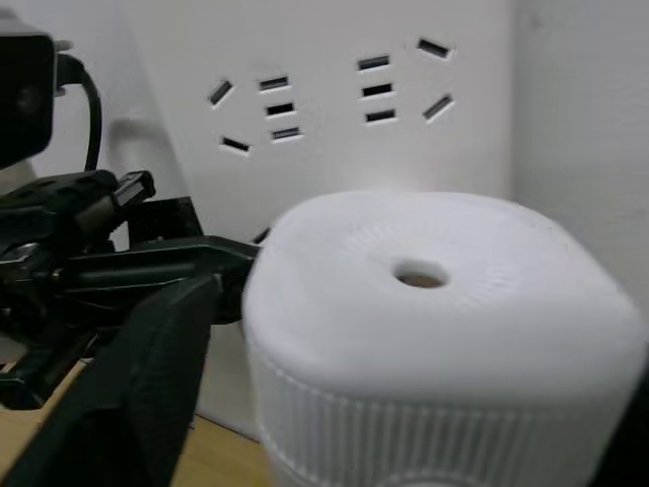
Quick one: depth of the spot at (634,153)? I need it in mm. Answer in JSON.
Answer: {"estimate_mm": 133}
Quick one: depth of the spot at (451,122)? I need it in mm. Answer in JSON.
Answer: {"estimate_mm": 105}
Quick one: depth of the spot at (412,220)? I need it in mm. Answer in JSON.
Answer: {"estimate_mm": 85}
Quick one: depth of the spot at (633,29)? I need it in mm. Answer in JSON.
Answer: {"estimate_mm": 118}
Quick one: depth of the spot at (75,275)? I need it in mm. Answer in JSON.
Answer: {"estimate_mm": 119}
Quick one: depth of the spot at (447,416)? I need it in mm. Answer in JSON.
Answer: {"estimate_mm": 66}
